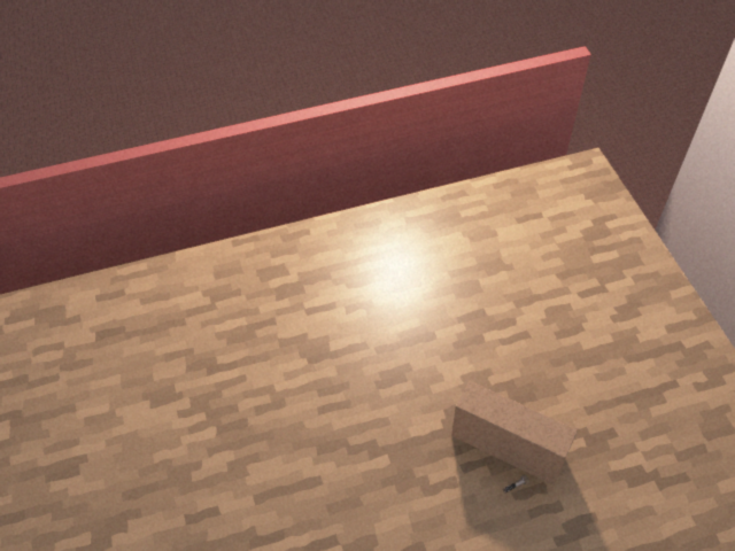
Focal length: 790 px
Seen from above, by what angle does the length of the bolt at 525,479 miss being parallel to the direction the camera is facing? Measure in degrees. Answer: 64°
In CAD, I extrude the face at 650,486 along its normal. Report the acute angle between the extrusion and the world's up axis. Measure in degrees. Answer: 0°
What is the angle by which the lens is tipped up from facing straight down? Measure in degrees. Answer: 36°
